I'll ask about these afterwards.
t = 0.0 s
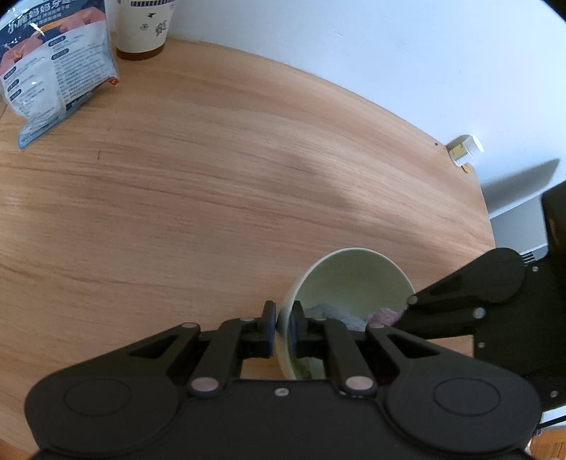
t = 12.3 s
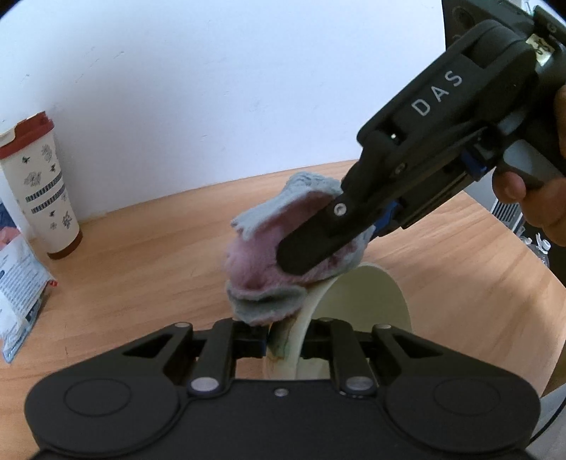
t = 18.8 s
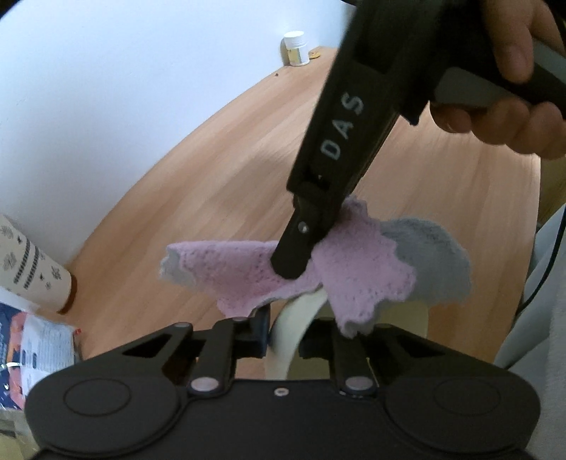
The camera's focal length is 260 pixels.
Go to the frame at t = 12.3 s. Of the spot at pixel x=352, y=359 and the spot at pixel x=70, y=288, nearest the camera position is the spot at pixel x=352, y=359.
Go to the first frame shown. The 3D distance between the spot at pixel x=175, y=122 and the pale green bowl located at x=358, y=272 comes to 8.4 in.
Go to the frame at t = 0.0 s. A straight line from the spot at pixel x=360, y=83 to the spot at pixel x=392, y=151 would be 4.8 in long.
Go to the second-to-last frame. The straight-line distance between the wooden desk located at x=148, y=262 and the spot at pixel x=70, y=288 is 4.4 in.
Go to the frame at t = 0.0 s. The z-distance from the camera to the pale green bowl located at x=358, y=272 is 7.4 in.
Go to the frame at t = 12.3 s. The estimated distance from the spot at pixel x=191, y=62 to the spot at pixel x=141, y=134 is 4.6 in.
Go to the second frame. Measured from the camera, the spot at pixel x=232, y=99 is 12.8 in away.
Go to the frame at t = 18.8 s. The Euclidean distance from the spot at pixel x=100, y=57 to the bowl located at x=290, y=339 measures 14.8 in.
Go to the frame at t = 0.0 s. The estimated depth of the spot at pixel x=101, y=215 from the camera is 6.8 in.
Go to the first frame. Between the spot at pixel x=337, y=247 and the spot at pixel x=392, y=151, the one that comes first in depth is the spot at pixel x=337, y=247.
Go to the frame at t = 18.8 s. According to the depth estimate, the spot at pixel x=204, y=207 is 11.9 in from the camera.
